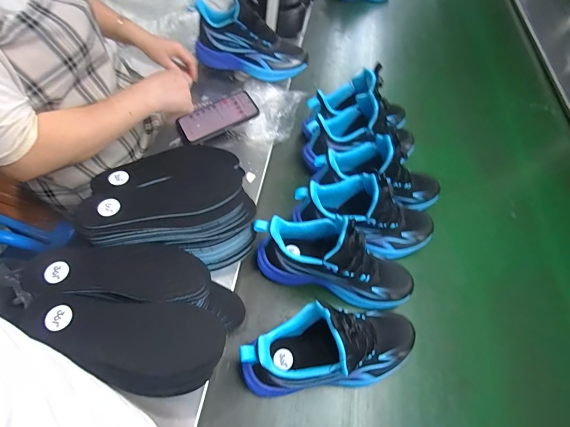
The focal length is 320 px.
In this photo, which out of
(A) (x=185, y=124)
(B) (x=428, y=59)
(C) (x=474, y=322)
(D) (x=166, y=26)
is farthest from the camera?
(B) (x=428, y=59)

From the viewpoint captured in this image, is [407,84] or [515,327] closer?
[515,327]

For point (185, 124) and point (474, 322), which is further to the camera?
point (185, 124)

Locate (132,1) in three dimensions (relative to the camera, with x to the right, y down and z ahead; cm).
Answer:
(-45.2, -62.6, 95.0)

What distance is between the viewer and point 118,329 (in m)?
0.357

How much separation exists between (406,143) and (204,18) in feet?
1.656

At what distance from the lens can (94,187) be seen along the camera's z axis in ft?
1.530

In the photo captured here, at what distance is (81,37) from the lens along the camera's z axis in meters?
0.471

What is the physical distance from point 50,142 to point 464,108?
0.974 metres

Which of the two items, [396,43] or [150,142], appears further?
[396,43]

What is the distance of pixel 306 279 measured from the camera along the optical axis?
1.725 feet

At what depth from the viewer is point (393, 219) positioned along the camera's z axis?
557 mm

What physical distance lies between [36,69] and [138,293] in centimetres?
34.4

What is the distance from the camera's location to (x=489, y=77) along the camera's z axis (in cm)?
102.9

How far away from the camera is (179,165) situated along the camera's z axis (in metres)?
0.496

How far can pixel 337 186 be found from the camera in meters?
0.567

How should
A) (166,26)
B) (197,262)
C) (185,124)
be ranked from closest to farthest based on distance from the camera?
(197,262) → (185,124) → (166,26)

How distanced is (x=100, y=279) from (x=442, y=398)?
1.678ft

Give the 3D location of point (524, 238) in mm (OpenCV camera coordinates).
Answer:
(502, 52, 689)

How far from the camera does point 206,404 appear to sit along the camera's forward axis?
0.429m

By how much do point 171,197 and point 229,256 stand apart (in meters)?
0.131

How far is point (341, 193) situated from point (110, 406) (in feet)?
1.495

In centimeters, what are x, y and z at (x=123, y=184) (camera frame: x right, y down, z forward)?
(-24.0, -4.3, 47.1)
